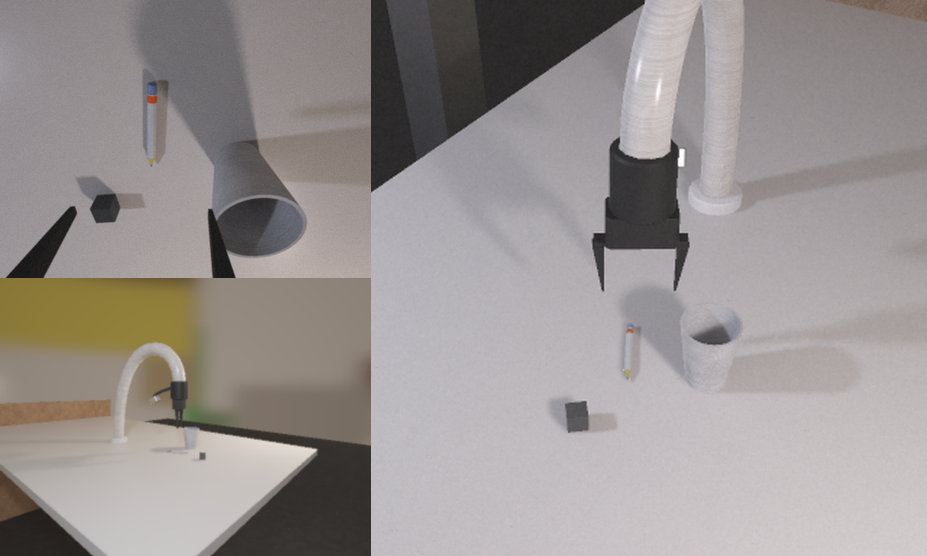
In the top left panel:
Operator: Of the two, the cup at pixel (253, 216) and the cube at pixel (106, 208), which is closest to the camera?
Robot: cup
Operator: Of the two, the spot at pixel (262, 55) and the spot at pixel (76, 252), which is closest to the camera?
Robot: spot at pixel (262, 55)
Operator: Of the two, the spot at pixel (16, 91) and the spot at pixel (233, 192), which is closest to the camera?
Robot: spot at pixel (233, 192)
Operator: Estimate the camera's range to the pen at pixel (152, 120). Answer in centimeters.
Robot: 23.0
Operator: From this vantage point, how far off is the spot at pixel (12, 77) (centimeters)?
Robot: 22.1
